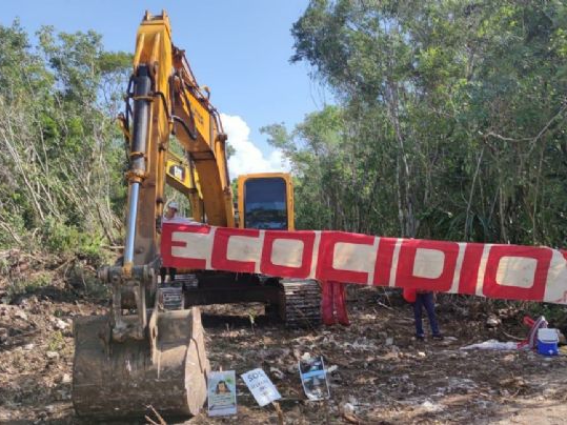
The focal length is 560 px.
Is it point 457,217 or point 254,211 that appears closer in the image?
point 254,211

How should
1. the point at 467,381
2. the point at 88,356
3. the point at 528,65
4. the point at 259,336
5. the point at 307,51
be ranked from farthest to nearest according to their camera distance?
the point at 307,51
the point at 528,65
the point at 259,336
the point at 467,381
the point at 88,356

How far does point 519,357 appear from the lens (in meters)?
6.69

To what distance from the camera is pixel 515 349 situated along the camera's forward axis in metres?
7.05

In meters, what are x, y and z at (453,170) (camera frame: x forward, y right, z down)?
(12.00, 3.59, -0.88)

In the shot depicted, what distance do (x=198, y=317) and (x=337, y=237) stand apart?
367 centimetres

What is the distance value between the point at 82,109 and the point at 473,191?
1528cm

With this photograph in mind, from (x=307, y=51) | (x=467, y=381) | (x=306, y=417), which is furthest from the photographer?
(x=307, y=51)

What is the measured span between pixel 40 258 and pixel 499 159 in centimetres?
925

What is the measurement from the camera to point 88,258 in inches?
493

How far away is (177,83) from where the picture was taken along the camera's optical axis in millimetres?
6206

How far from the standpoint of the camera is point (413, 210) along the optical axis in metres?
13.4

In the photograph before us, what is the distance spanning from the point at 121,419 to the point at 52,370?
89.5 inches

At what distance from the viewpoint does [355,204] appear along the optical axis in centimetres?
1894

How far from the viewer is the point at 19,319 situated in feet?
26.1

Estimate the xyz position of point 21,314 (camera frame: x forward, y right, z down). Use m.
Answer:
(8.14, -3.90, 1.51)

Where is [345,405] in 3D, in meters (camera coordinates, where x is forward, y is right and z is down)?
(4.98, 0.55, 1.71)

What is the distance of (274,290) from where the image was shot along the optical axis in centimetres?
873

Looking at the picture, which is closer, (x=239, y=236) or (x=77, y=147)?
(x=239, y=236)

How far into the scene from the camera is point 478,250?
759 centimetres

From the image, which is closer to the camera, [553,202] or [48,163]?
[553,202]

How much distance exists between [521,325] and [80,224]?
15.4 metres

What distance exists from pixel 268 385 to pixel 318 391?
1.51 ft
